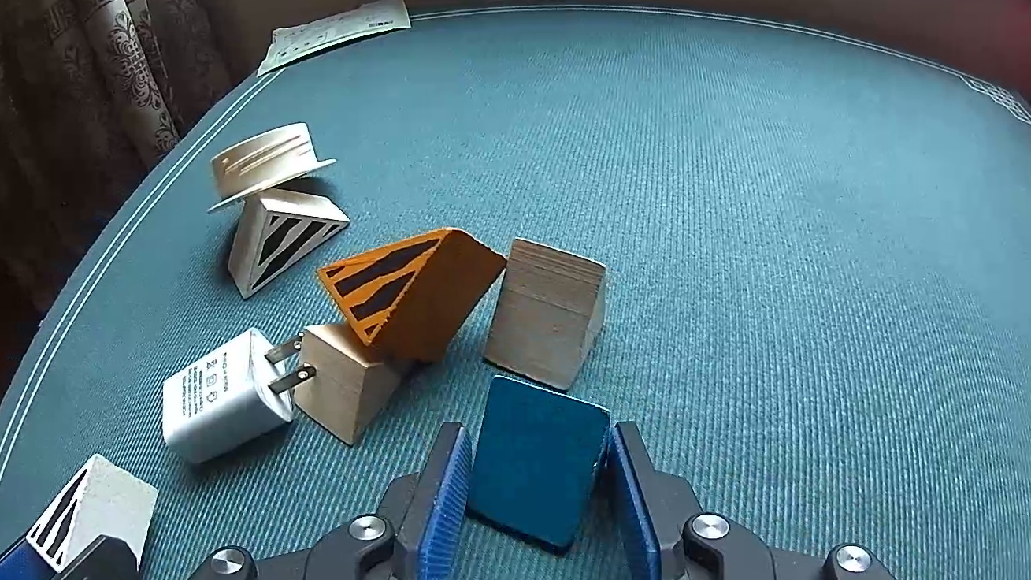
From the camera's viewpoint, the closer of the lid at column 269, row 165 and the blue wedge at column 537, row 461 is the blue wedge.
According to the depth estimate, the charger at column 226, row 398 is 11.9 cm from the camera.
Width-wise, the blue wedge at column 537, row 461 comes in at 3.1 cm.
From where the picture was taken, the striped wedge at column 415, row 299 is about 12.7 cm away.
